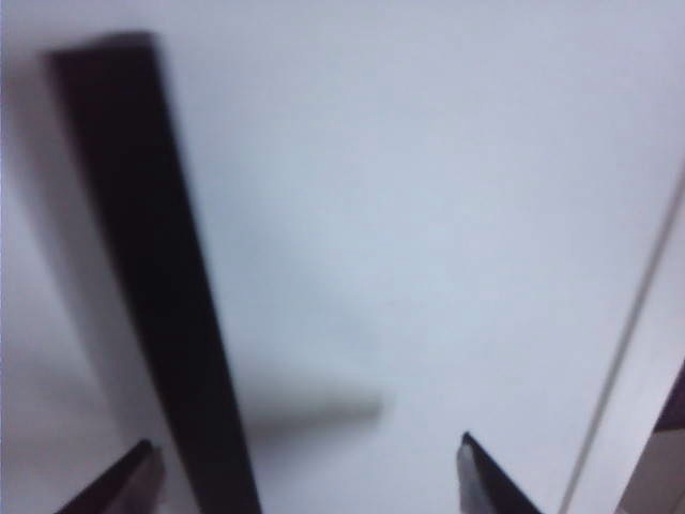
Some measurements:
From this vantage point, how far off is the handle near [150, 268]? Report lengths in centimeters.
9.0cm, roughly.
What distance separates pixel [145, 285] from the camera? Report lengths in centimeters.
It's about 9.1cm away.
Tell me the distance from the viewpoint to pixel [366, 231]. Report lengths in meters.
0.094m, roughly.
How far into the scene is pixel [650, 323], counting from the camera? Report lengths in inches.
Roughly 4.8in.
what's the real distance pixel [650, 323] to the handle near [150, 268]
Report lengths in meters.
That's roughly 0.116m.
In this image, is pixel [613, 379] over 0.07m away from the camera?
yes
